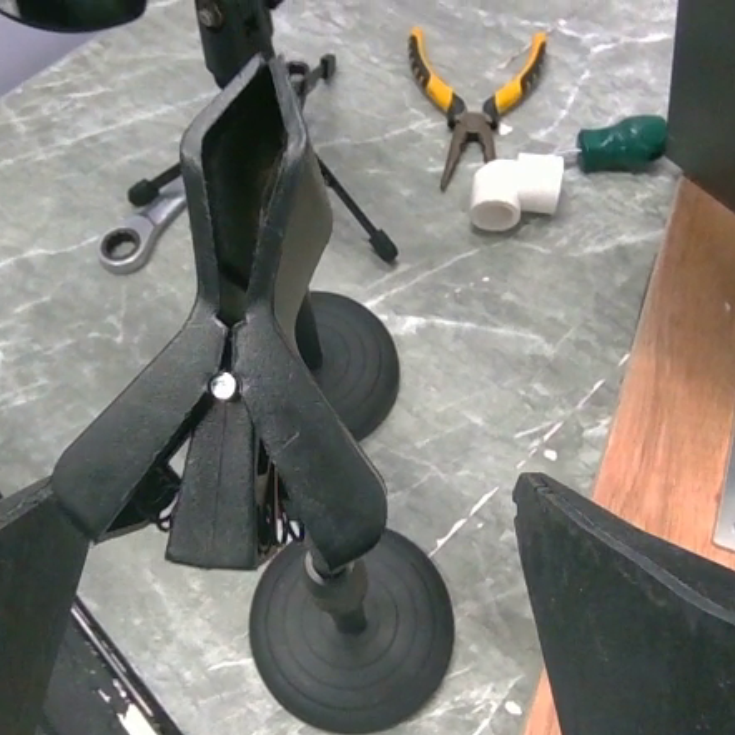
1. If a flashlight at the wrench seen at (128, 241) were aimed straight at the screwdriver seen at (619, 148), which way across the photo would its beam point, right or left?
right
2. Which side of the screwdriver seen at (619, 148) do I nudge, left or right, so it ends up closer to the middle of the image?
right
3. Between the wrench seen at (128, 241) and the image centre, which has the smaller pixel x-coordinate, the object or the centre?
the object
